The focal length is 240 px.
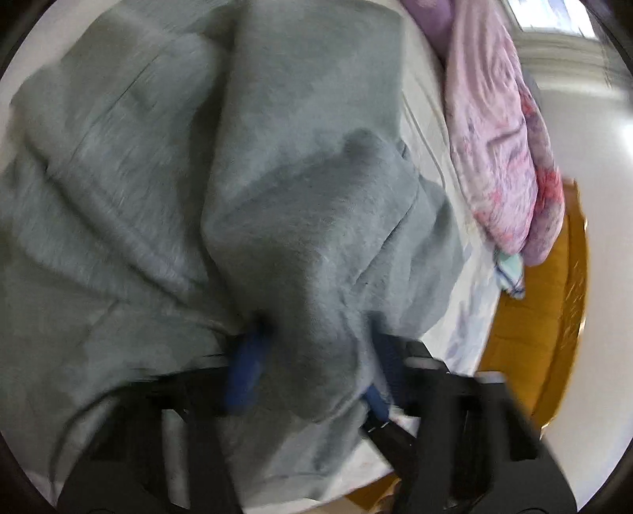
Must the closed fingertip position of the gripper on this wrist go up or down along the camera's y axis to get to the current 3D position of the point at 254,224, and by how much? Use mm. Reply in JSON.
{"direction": "up", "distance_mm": 49}

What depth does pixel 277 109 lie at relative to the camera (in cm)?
10.4

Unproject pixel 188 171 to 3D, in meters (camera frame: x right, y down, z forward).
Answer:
(-0.070, -0.046, 0.114)

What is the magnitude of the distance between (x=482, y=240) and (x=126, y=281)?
0.78m

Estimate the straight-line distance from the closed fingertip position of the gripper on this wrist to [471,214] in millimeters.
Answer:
519

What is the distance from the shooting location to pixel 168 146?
4.00 inches

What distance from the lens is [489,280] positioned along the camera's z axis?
30.28 inches

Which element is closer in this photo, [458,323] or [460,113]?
[460,113]

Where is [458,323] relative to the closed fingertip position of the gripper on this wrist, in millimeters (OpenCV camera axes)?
(378, 145, 416)

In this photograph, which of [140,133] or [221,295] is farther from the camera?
[221,295]

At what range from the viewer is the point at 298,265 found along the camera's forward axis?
95mm

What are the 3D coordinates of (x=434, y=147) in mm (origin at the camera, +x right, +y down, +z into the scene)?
(185, -168, 318)

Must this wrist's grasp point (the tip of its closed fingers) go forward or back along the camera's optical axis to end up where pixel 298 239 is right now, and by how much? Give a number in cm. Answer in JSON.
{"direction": "back", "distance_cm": 3.2}

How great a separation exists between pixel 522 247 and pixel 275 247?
0.97m

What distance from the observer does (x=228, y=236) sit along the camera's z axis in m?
0.11

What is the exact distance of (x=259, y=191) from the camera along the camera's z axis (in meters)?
0.12

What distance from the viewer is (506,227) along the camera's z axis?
495mm

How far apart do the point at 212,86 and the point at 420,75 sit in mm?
335

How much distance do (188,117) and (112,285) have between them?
0.331 ft

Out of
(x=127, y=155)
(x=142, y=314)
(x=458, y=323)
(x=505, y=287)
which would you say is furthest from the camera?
(x=505, y=287)

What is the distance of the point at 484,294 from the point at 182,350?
0.93 metres

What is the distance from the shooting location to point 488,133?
14.95 inches

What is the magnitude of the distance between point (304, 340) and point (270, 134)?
97 millimetres

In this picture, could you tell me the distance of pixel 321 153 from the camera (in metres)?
0.13

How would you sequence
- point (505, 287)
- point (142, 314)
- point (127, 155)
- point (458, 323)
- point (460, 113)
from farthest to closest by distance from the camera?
point (505, 287) → point (458, 323) → point (460, 113) → point (142, 314) → point (127, 155)

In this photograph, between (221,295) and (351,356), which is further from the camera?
(221,295)

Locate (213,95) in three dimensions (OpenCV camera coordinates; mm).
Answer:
(-62, -96, 113)
